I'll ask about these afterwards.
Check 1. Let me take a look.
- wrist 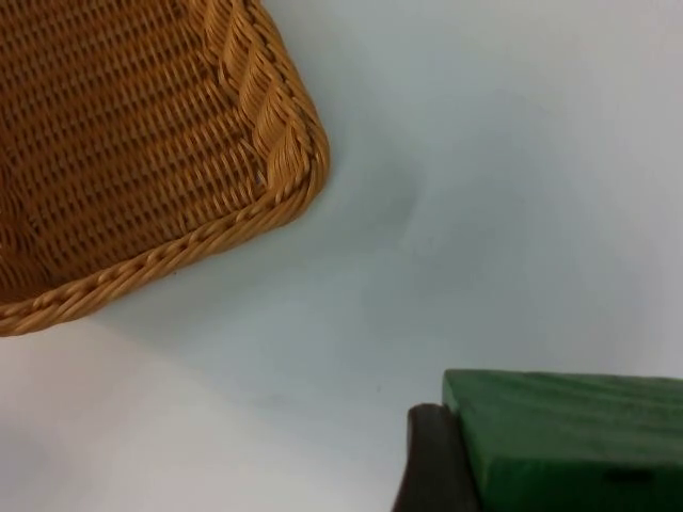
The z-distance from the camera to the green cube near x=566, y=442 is 9.5 centimetres.
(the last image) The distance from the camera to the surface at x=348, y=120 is 39.8 centimetres.
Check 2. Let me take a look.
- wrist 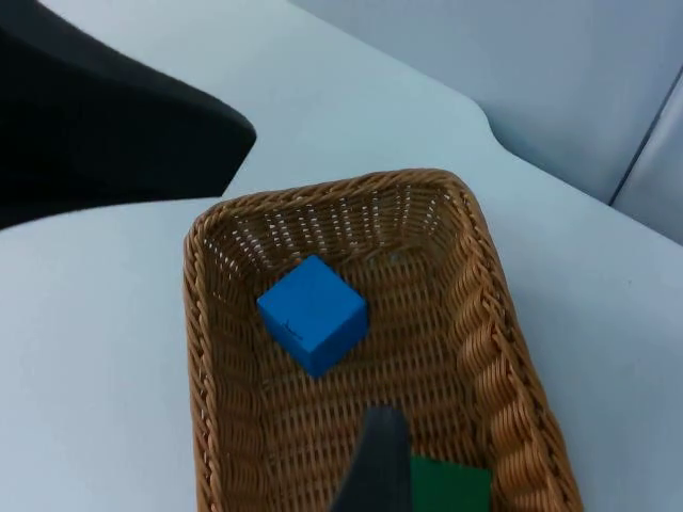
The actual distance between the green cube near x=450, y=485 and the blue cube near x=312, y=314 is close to 12.6 centimetres.
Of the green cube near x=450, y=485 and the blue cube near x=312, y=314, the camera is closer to the green cube.
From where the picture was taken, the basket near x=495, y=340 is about 38.6 centimetres away.
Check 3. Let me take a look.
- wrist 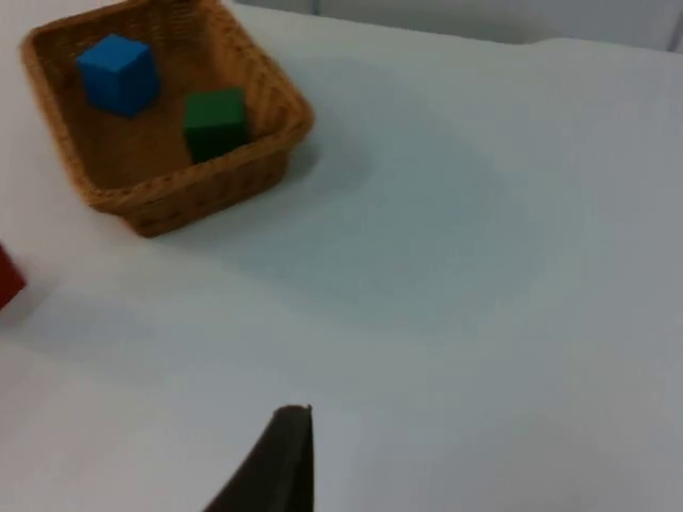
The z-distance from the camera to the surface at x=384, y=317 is 47.7 centimetres.
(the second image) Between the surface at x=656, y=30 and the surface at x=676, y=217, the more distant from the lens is the surface at x=676, y=217.
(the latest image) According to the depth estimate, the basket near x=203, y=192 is 52.0 centimetres from the camera.
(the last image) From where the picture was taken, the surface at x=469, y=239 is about 52.2 centimetres away.
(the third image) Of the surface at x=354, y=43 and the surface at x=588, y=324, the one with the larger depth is the surface at x=354, y=43.
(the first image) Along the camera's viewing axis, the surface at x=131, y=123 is 38.6 centimetres out.
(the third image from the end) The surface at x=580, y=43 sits 41.0 centimetres from the camera.
